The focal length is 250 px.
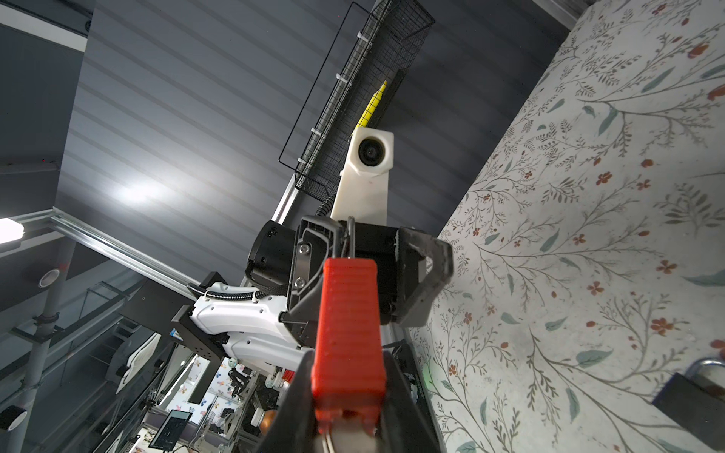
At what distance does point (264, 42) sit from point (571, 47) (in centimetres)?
63.2

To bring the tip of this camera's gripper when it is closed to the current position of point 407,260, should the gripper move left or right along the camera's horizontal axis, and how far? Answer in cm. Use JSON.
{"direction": "right", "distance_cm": 4.1}

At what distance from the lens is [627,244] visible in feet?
0.840

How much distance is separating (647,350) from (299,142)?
626 mm

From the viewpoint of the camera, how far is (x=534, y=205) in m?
0.391

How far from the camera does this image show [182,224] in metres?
0.689

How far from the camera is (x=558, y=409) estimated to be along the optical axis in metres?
0.243

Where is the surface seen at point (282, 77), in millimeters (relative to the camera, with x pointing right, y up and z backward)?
(-155, 314, -593)

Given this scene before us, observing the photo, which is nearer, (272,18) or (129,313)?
(272,18)

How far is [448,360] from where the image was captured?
40.3 centimetres

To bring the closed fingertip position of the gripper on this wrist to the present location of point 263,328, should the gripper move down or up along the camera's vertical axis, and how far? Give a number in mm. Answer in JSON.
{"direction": "down", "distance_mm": 83}

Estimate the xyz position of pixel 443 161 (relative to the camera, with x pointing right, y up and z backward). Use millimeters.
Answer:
(239, 142, -645)

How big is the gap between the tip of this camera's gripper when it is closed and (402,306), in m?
0.081

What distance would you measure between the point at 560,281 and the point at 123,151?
0.919 metres

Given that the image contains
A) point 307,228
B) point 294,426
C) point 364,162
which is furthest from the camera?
point 364,162

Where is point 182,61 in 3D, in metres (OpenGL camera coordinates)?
(-0.384, 0.347, -0.587)

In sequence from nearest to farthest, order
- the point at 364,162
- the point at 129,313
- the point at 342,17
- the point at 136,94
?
the point at 364,162
the point at 342,17
the point at 136,94
the point at 129,313

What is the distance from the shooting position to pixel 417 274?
0.174m

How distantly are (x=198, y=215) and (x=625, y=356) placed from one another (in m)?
0.803

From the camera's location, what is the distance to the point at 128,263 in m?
0.694

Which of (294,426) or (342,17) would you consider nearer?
(294,426)

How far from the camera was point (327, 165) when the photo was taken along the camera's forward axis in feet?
2.090

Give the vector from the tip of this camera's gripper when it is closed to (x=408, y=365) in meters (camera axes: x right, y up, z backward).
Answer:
(0.112, -0.205, -0.385)

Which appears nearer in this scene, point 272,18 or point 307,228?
point 307,228

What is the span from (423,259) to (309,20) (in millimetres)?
603

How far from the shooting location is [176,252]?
71.2 centimetres

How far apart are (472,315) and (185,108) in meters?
0.740
